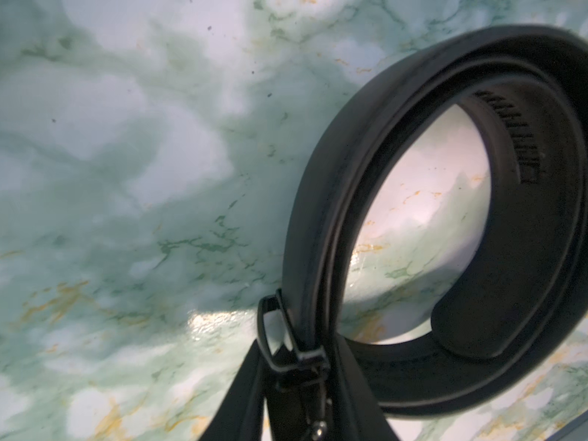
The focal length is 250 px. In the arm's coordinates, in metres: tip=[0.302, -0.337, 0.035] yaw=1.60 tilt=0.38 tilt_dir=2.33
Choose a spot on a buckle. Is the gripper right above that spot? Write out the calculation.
Buckle: at (299, 368)
Where the gripper would land: (293, 350)
Gap right in the image ≈ -0.004 m
Gap up in the image ≈ 0.010 m (as if seen from straight overhead; perspective puts the point's pixel below the landing spot)
Image right, in the arm's axes = (cos(yaw), sin(yaw)) = (cos(1.60), sin(1.60)) = (-0.029, 1.000)
Image up, in the arm's axes = (-sin(yaw), cos(yaw)) = (-1.000, -0.029)
Move = gap right × image right + gap up × image up = -0.004 × (-0.029, 1.000) + 0.010 × (-1.000, -0.029) = (-0.010, -0.004) m
Goal = tip + move = (0.302, -0.337) + (-0.010, -0.004) = (0.292, -0.341) m
Distance to move = √((-0.010)² + (-0.004)²) = 0.011 m
Lined up (within 0.02 m)? 0.011 < 0.02, so yes
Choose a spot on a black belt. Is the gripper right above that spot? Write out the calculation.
Black belt: at (537, 88)
Where the gripper would land: (293, 350)
Gap right in the image ≈ 0.080 m
Gap up in the image ≈ 0.088 m
Image right, in the arm's axes = (cos(yaw), sin(yaw)) = (cos(1.60), sin(1.60)) = (-0.029, 1.000)
Image up, in the arm's axes = (-sin(yaw), cos(yaw)) = (-1.000, -0.029)
Move = gap right × image right + gap up × image up = 0.080 × (-0.029, 1.000) + 0.088 × (-1.000, -0.029) = (-0.090, 0.077) m
Goal = tip + move = (0.302, -0.337) + (-0.090, 0.077) = (0.212, -0.260) m
Distance to move = √((-0.090)² + 0.077²) = 0.118 m
Lined up (within 0.02 m)? 0.118 ≥ 0.02, so no
